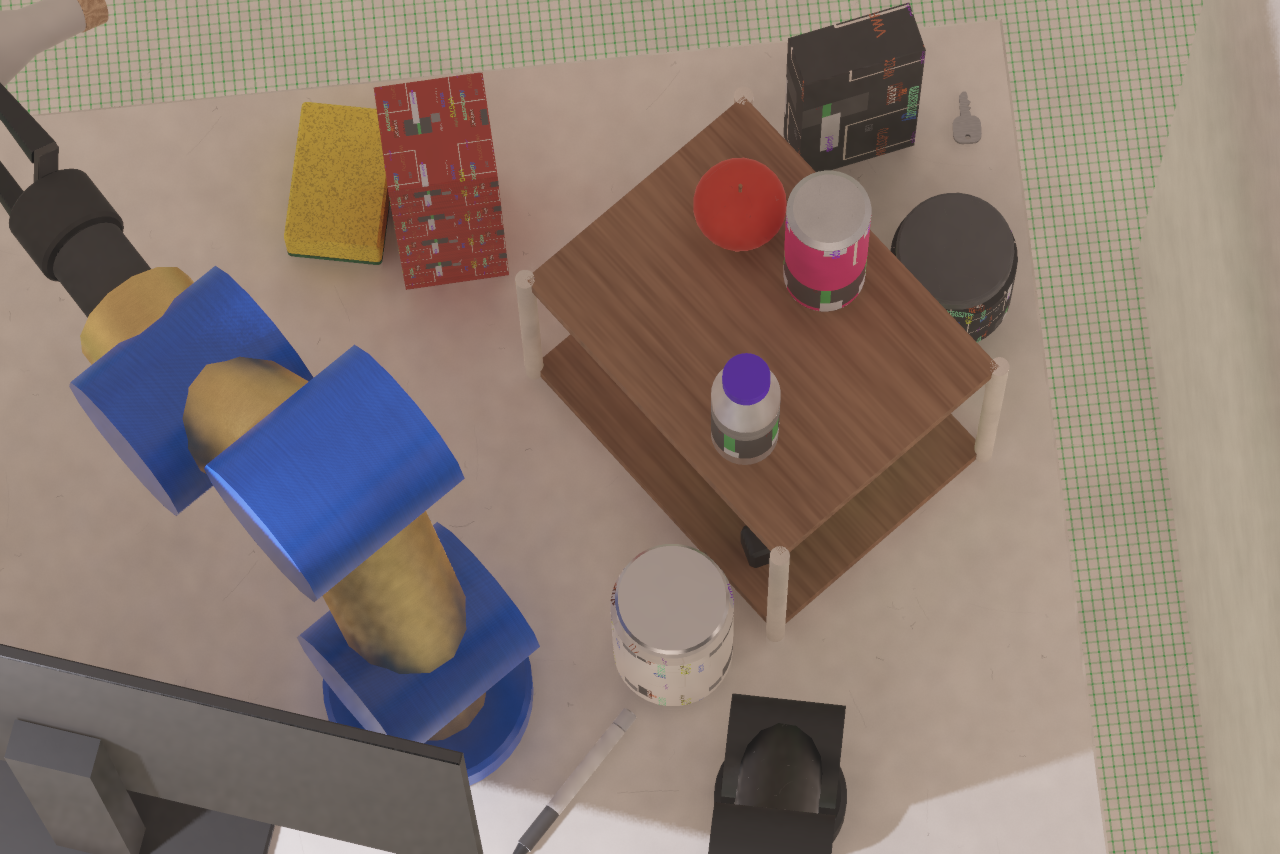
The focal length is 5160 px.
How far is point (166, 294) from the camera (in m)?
3.197
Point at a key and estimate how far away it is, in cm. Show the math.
Location: (966, 123)
Endpoints: (963, 92), (968, 143)
Size in pixels = √((968 − 963)² + (143 − 92)²) = 51 px
Physical size ≈ 3.6 cm
Depth = focal length × physical size / size in pixels = 5160 × 3.6 / 51 = 364.2 cm
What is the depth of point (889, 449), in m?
3.308
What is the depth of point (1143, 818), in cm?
406.0
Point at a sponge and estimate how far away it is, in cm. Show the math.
Location: (338, 186)
Endpoints: (332, 260), (348, 106)
Size in pixels = √((348 − 332)² + (260 − 106)²) = 155 px
Physical size ≈ 10.7 cm
Depth = focal length × physical size / size in pixels = 5160 × 10.7 / 155 = 356.2 cm
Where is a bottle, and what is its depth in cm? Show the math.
Location: (745, 410)
Endpoints: (711, 408), (779, 408)
Size in pixels = 779 − 711 = 68 px
Physical size ≈ 4.2 cm
Depth = focal length × physical size / size in pixels = 5160 × 4.2 / 68 = 318.7 cm
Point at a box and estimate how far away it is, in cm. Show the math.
Location: (442, 180)
Endpoints: (388, 188), (496, 173)
Size in pixels = √((496 − 388)² + (188 − 173)²) = 109 px
Physical size ≈ 7.1 cm
Depth = focal length × physical size / size in pixels = 5160 × 7.1 / 109 = 336.1 cm
